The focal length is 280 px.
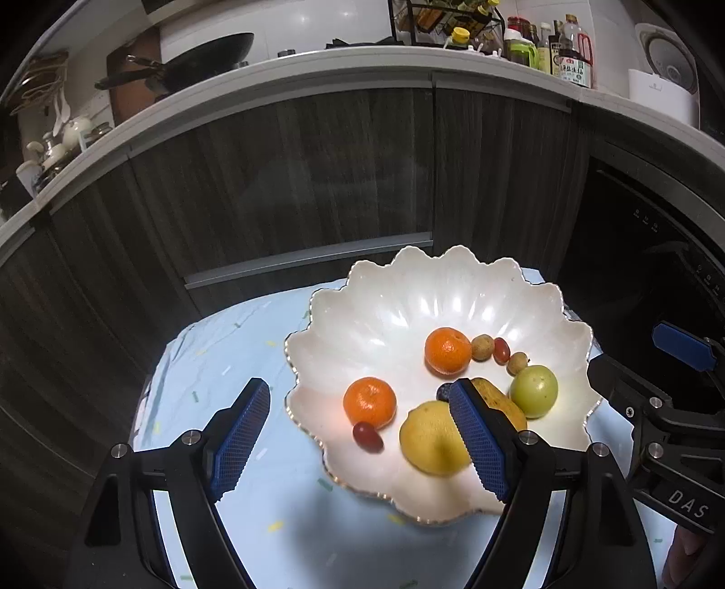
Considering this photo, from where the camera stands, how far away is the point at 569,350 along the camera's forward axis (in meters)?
0.215

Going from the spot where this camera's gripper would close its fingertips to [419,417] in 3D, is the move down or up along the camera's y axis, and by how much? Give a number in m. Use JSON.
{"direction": "down", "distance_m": 0.043}

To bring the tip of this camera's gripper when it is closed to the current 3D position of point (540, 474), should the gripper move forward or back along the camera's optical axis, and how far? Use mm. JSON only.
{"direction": "back", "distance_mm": 77}

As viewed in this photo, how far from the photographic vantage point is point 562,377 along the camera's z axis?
8.38 inches

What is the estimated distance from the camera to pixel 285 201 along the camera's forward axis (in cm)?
49.1

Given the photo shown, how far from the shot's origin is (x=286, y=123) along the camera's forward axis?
38.8 cm

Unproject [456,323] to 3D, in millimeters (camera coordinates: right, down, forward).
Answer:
(114, 17, 312)

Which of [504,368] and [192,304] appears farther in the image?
[192,304]

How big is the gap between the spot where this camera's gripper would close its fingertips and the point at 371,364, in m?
0.158

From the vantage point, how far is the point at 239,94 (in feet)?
1.083

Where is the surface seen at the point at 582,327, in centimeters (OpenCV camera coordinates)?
(21.7, 1.9, 20.7)

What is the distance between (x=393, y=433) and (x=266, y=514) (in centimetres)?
13.6

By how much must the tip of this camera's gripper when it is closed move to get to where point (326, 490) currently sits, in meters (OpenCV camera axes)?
(-0.027, 0.120, 0.069)

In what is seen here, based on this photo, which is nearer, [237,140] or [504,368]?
[504,368]

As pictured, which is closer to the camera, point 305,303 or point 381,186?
point 305,303

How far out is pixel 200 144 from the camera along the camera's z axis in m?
0.377

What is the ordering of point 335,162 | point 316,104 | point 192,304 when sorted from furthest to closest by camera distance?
point 192,304 → point 335,162 → point 316,104

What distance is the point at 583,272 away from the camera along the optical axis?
0.548m

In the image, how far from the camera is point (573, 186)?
0.493 meters

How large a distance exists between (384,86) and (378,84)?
0.039 feet

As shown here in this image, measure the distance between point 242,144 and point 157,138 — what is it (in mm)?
180

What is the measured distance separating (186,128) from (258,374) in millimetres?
444

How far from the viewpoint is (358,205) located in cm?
51.9

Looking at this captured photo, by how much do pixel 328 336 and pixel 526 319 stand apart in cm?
21.7

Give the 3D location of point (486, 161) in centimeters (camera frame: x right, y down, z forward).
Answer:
(26.2, -30.1, 47.2)

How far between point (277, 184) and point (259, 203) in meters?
0.054

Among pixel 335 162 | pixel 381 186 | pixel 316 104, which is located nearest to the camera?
pixel 316 104
